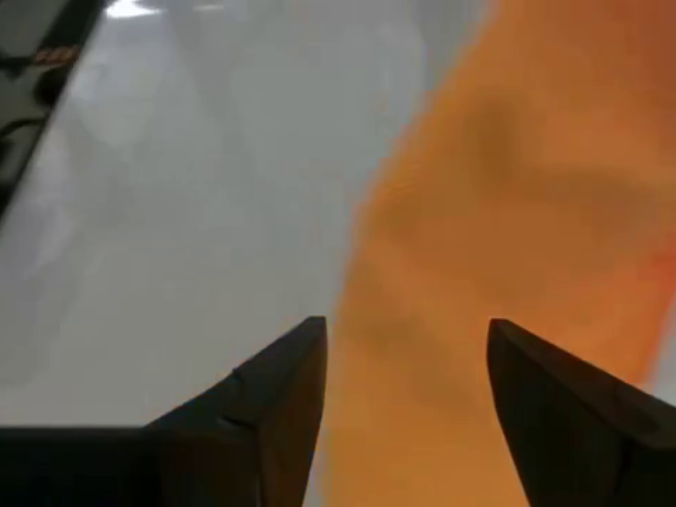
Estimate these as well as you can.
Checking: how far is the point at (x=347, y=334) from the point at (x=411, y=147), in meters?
0.147 meters
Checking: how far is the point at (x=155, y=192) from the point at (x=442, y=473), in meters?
0.271 meters
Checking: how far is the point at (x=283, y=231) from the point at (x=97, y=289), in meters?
0.126 meters
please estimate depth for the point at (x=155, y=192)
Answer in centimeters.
34.4 centimeters
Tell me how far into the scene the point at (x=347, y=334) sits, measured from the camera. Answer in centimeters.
26.0 centimeters
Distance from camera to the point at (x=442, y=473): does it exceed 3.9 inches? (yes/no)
yes
